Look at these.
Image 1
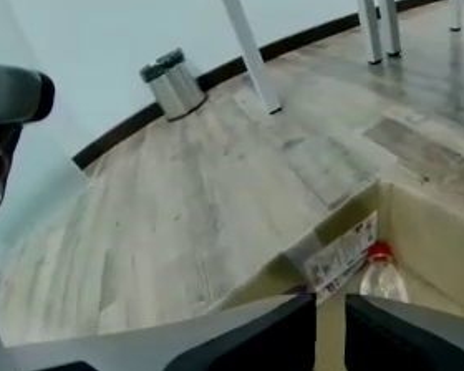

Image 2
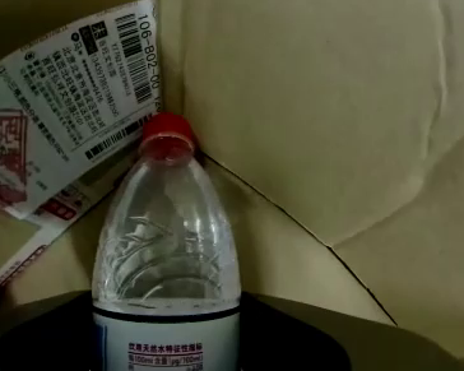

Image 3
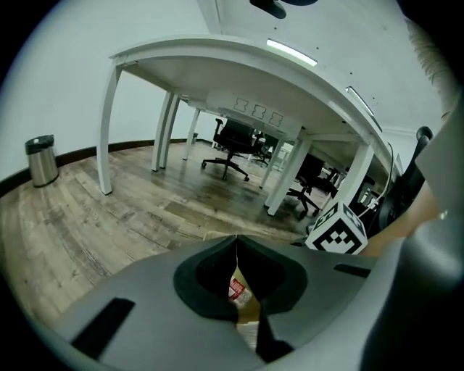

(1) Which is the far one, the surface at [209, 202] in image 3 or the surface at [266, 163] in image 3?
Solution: The surface at [266, 163] in image 3
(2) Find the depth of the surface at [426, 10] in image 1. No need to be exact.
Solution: About 47 inches
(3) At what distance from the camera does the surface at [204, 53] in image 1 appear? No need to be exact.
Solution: About 55 inches
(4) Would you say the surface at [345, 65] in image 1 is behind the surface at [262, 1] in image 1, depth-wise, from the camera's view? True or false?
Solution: False
